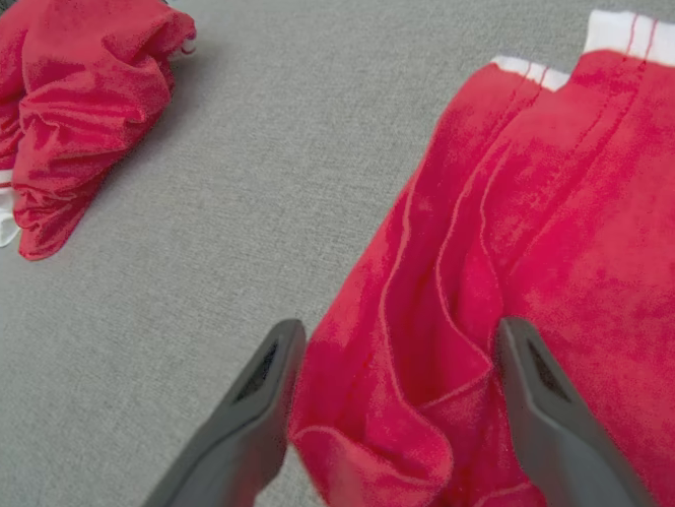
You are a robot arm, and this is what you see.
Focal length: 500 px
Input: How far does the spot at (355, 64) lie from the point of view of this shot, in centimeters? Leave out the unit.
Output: 26.2
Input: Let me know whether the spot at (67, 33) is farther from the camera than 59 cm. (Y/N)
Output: N
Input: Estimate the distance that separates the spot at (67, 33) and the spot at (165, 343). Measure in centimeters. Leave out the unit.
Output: 19.5
